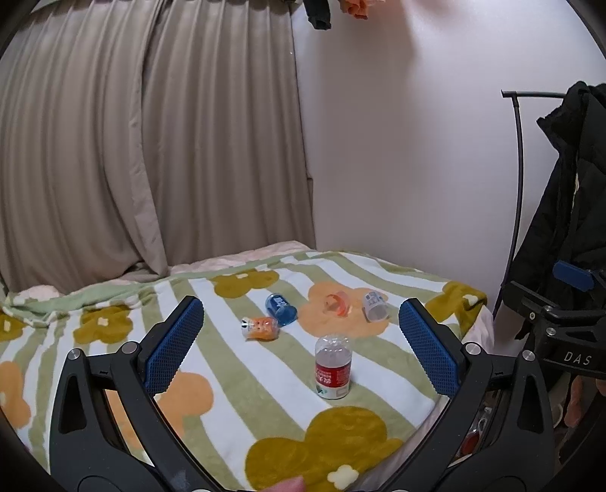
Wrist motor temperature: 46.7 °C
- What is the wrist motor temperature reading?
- The wrist motor temperature reads 46.7 °C.
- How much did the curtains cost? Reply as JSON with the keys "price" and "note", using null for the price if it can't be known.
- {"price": null, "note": "The photo does not show what the curtains cost, so I can't tell."}
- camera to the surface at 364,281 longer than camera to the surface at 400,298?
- Yes
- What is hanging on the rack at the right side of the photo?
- a black jacket
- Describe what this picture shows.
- A gripper with two blue-padded fingers faces a bed with a striped, flowered cover, on which a clear bottle and several small cups lie or stand, with curtains and a pale wall behind.
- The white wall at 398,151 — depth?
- 36.5 inches
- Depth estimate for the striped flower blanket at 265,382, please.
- 16.2 inches
